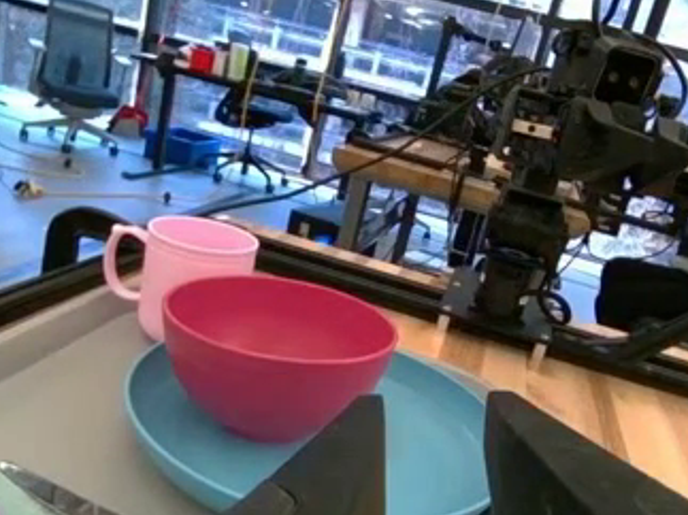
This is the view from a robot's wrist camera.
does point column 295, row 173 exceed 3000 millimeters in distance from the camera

Yes.

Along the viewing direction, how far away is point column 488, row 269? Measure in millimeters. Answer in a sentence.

The estimated depth of point column 488, row 269 from the camera is 755 millimeters.

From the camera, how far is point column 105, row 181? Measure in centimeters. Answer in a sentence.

In this image, the depth of point column 105, row 181 is roughly 466.7 centimeters.

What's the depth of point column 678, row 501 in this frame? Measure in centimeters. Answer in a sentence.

Point column 678, row 501 is at a depth of 6.7 centimeters.

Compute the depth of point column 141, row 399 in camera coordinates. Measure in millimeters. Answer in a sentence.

Measured from the camera, point column 141, row 399 is 428 millimeters away.

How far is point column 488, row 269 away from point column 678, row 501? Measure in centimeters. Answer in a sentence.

Point column 488, row 269 and point column 678, row 501 are 70.0 centimeters apart.

